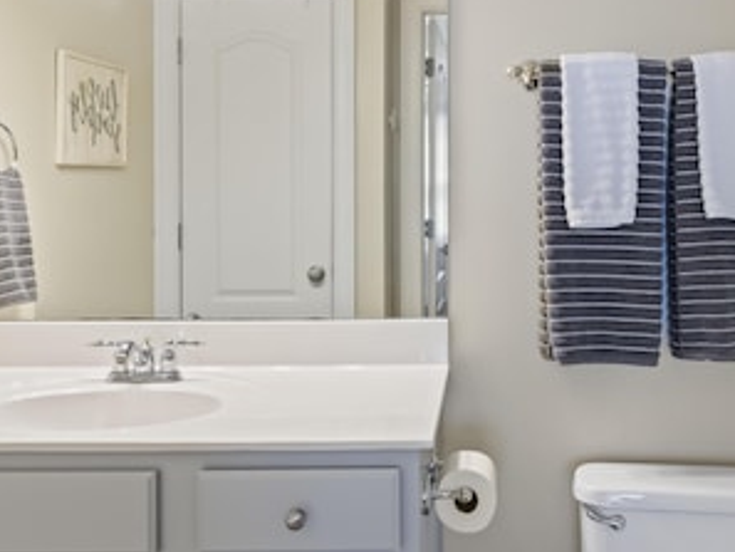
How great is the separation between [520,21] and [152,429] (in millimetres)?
1111

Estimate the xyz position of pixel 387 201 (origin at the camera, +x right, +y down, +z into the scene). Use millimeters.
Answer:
(47, -164, 1953)

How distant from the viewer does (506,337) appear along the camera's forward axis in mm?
1971

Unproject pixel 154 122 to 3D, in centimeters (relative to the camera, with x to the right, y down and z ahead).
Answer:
(-46, -34, 200)

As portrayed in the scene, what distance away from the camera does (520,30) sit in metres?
1.90

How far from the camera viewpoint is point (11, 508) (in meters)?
1.49

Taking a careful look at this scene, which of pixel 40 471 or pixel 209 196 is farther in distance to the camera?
pixel 209 196

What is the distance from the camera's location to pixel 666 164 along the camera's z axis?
1779 millimetres

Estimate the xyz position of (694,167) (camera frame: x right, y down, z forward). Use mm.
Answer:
(670, -222, 1749)

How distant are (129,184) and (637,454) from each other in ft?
4.13

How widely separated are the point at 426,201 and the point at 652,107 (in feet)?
1.71

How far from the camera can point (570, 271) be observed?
1.78 metres

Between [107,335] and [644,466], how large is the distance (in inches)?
47.3

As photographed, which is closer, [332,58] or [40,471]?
[40,471]

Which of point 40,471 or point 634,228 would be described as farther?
point 634,228

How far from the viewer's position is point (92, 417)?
6.15 ft

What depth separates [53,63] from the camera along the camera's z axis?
6.64 ft

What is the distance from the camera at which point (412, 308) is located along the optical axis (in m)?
1.98

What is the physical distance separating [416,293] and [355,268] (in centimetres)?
15

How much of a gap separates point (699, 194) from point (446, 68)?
0.61 meters

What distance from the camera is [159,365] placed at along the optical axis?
1943 millimetres
